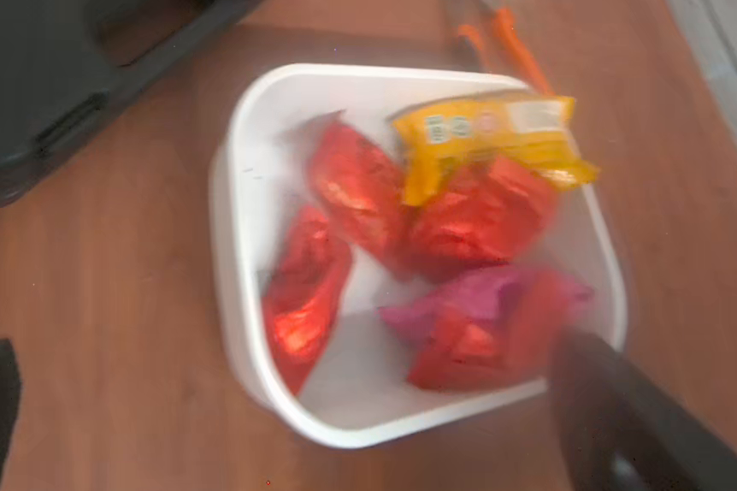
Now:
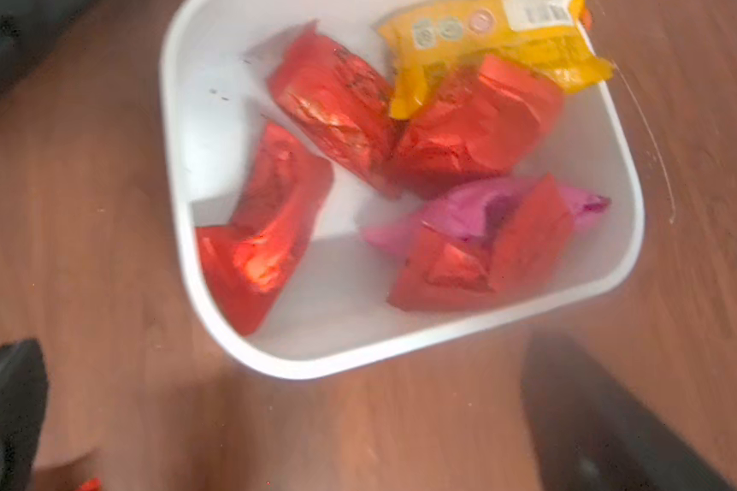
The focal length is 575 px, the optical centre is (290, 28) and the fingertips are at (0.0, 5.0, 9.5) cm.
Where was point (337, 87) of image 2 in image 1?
[361, 173]
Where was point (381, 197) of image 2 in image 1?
[394, 279]
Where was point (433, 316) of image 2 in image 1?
[451, 393]
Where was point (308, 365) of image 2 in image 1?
[355, 436]
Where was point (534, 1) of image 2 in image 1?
[532, 108]
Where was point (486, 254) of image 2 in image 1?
[503, 334]
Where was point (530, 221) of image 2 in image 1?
[538, 306]
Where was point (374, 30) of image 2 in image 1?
[388, 123]
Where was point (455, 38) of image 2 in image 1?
[465, 136]
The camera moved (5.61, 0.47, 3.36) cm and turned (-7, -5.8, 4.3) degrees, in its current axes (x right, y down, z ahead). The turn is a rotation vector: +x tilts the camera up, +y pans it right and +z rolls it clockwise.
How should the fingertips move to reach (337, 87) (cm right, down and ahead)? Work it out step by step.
Match in image 1: (361, 173)
Lens distortion: small
With the camera's turn undone = (361, 173) rotated by (7, 5.8, -4.3) degrees = (427, 94)
Disparity in x = 427 - 337 = 90 px
Pixels from centre = 427 - 290 = 137 px
Depth = (focal length * move right - pixels from centre * move ahead) / disparity = (575 * 5.61 - 137 * 3.36) / 90 = (3225.75 - 460.32) / 90 = 2765.43 / 90 = 30.7 cm
Right of the camera ≈ 2.5 cm
Down from the camera ≈ 3.0 cm
Offset = (right, down, depth) - fingertips = (2.5, 3.0, 30.7) - (0.0, 5.0, 9.5) = (2.5, -2.0, 21.2) cm
Between the fingers? no
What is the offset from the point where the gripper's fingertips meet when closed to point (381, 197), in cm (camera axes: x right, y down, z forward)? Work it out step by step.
Match in image 1: (394, 279)
Lens distortion: small
With the camera's turn undone = (394, 279) rotated by (7, 5.8, -4.3) degrees = (465, 194)
Disparity in x = 465 - 381 = 84 px
Pixels from centre = 465 - 290 = 175 px
Depth = (focal length * move right - pixels from centre * move ahead) / disparity = (575 * 5.61 - 175 * 3.36) / 84 = (3225.75 - 588) / 84 = 2637.75 / 84 = 31.4 cm
Right of the camera ≈ 5.0 cm
Down from the camera ≈ 8.6 cm
Offset = (right, down, depth) - fingertips = (5.0, 8.6, 31.4) - (0.0, 5.0, 9.5) = (5.0, 3.6, 21.9) cm
Between the fingers? no
